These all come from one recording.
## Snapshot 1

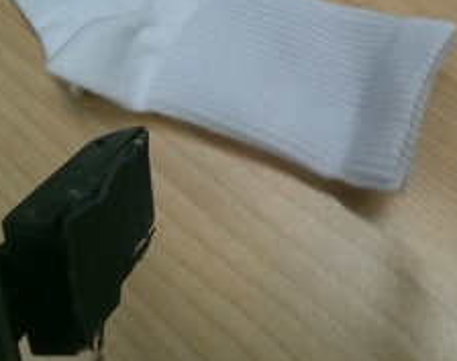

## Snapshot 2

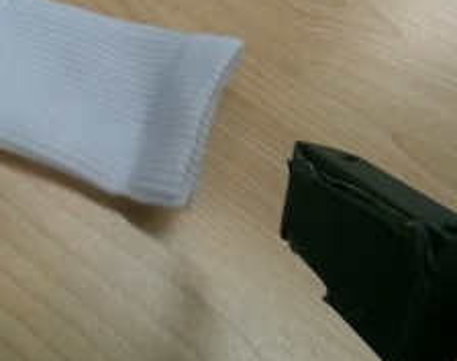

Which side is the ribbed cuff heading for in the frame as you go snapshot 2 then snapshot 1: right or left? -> Right.
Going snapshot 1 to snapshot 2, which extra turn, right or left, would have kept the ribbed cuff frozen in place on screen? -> Left.
